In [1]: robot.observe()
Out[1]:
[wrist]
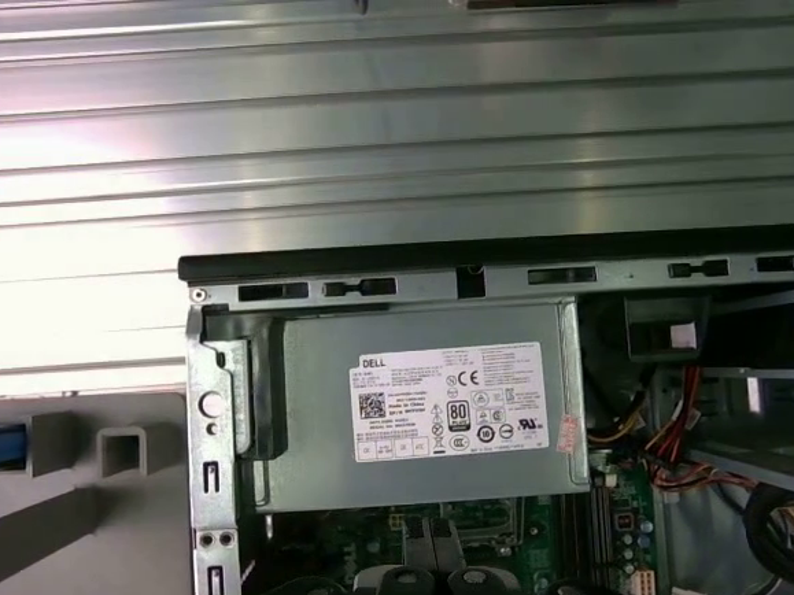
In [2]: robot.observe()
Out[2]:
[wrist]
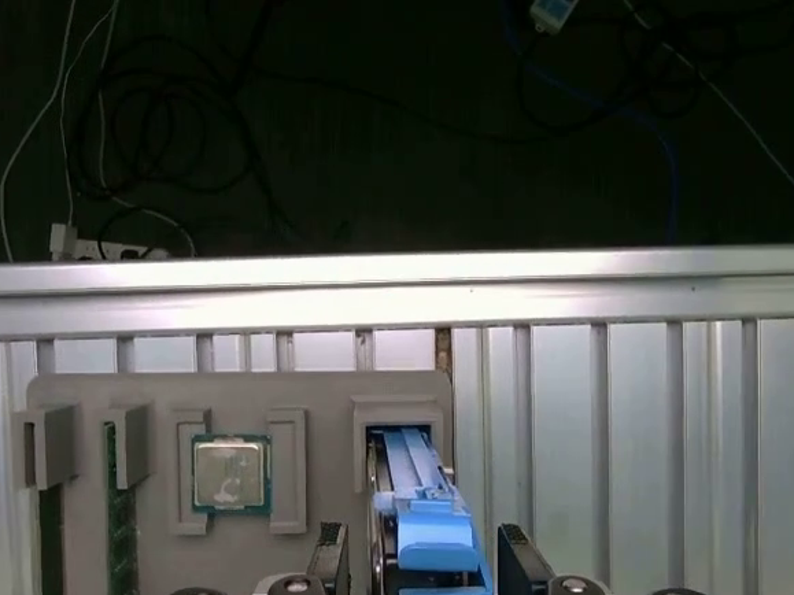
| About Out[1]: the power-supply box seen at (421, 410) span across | 76 millimetres |
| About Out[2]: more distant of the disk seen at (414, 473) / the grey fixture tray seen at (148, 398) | the grey fixture tray |
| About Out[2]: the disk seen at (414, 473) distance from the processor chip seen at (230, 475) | 113 millimetres |
